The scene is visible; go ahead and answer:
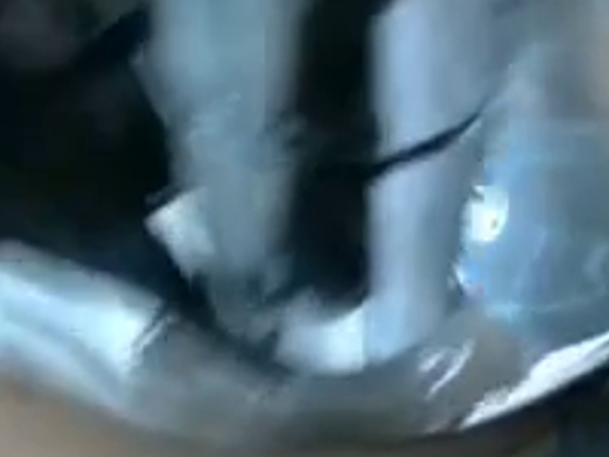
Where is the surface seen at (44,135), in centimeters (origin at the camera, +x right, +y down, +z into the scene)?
(-2.6, -1.0, 11.4)

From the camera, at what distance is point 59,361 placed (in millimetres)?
103

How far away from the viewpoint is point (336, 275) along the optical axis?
0.10m

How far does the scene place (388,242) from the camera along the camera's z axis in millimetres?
104

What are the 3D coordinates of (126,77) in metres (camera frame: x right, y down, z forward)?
(-0.018, -0.016, 0.115)

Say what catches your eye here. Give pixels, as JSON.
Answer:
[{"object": "round silver socket disc", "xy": [607, 211]}]

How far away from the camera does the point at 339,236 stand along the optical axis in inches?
4.08

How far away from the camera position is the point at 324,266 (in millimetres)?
104

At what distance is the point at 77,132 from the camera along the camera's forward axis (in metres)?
0.11

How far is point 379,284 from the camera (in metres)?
0.10

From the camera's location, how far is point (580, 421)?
0.293 ft
